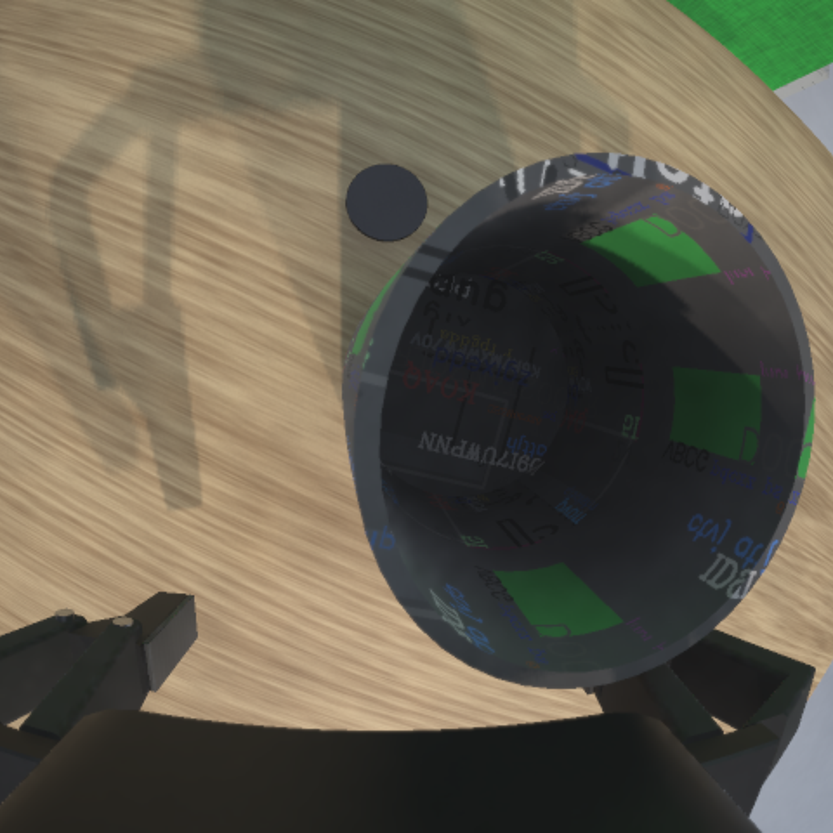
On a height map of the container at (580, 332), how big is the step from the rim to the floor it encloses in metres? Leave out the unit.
0.084
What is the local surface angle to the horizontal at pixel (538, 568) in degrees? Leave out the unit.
89
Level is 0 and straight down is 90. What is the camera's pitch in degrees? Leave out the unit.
77
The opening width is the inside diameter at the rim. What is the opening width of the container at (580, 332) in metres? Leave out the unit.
0.065
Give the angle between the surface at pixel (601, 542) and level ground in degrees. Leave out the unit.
89
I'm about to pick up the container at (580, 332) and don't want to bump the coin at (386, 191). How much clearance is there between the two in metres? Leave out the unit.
0.010
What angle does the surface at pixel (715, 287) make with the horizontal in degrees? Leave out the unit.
89
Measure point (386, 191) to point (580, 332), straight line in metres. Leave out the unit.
0.064
